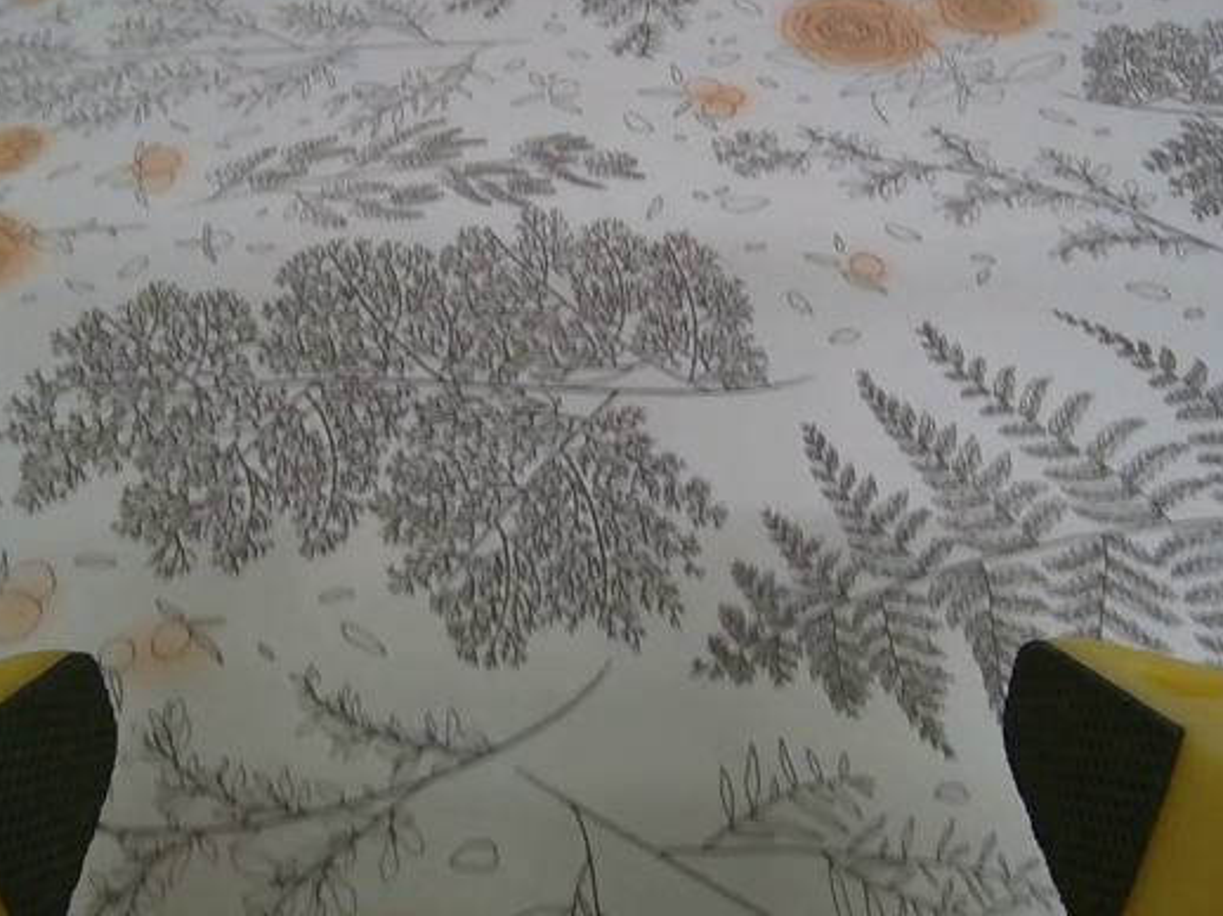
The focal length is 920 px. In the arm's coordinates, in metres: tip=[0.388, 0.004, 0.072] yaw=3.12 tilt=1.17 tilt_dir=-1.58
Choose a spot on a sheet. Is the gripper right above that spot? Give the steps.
Sheet: pixel (553, 308)
Spot straight below the gripper: (567, 832)
Gap right in the image ≈ 0.000 m
Gap up in the image ≈ 0.104 m
Image right, in the arm's axes = (cos(yaw), sin(yaw)) = (cos(3.12), sin(3.12)) = (-1.000, 0.022)
Image up, in the arm's axes = (-sin(yaw), cos(yaw)) = (-0.022, -1.000)
Move = gap right × image right + gap up × image up = 0.000 × (-1.000, 0.022) + 0.104 × (-0.022, -1.000) = (-0.002, -0.104) m
New position = tip + move = (0.388, 0.004) + (-0.002, -0.104) = (0.386, -0.100) m
Distance to move = √((-0.002)² + (-0.104)²) = 0.104 m
Lined up (within 0.02 m)? 0.104 ≥ 0.02, so no
